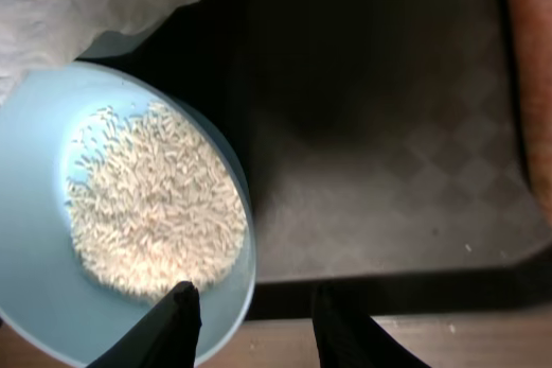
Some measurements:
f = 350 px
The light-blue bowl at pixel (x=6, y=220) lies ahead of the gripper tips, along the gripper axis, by 5.0 centimetres.
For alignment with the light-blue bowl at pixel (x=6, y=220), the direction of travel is left.
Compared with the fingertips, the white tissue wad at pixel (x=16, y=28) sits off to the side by 6.1 centimetres left.
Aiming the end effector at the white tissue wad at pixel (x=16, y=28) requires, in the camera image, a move up.
